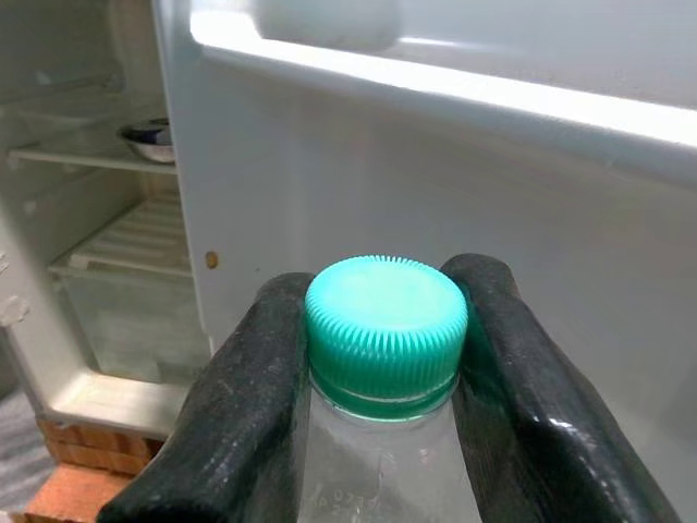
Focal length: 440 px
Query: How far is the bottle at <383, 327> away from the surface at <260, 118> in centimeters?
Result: 25.4cm
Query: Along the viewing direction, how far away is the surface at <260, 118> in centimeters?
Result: 29.3cm
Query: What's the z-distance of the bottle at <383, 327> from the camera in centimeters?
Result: 7.0cm
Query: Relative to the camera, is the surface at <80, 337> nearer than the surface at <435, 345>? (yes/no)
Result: no
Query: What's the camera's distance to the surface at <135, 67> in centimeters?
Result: 77.6cm
